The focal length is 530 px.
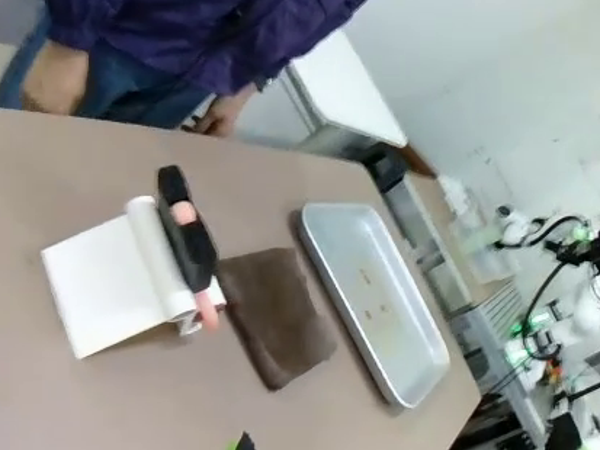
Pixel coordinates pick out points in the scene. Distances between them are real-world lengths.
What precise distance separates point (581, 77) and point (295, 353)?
3938 mm

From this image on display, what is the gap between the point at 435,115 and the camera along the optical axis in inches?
169.44

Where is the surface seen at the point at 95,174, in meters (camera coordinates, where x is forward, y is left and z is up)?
(0.538, 0.219, 0.056)

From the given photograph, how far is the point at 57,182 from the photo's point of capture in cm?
48.9

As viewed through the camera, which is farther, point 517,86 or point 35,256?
point 517,86

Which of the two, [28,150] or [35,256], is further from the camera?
[28,150]

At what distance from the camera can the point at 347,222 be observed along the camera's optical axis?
98.9 centimetres

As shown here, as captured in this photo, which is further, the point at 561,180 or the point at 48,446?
the point at 561,180

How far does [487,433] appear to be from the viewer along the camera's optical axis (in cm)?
207.9

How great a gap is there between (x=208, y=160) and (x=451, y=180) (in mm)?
2218

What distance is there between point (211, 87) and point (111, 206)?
12.30 inches

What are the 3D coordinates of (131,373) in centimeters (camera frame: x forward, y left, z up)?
(44.8, 15.4, -13.0)

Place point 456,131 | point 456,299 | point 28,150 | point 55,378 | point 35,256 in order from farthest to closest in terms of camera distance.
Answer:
point 456,131 → point 456,299 → point 28,150 → point 35,256 → point 55,378

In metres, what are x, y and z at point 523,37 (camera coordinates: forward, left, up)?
(3.868, -1.773, 1.574)

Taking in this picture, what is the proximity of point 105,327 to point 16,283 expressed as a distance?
0.09m

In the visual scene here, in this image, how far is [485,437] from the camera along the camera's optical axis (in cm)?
208.0

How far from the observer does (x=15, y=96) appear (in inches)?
25.59

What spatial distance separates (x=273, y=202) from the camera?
0.81 metres

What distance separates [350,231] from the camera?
0.98 meters

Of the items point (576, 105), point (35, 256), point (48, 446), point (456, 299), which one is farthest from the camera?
point (576, 105)

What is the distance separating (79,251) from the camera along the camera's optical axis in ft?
1.43

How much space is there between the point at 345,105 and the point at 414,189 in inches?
38.33

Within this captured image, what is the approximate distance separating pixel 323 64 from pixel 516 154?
297.8 centimetres
